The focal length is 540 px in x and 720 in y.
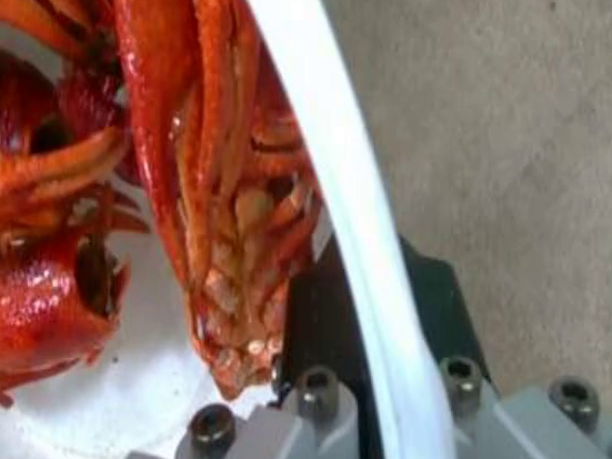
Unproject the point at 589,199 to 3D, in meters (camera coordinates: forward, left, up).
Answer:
(0.653, -0.348, 0.028)

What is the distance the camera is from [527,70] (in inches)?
25.57

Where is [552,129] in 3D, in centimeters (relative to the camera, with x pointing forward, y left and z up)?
(65.2, -30.3, 9.2)

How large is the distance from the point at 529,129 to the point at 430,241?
160 millimetres

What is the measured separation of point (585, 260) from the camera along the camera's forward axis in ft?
2.177

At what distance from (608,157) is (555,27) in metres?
0.134

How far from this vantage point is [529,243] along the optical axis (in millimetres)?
675

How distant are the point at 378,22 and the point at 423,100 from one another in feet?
0.311

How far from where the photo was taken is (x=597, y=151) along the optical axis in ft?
2.114

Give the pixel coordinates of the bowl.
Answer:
(307, 83)

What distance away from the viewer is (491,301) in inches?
27.32

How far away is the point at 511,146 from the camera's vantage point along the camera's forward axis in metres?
0.665

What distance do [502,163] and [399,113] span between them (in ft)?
0.450

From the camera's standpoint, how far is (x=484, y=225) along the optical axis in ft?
2.244

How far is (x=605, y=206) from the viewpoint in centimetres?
65.0
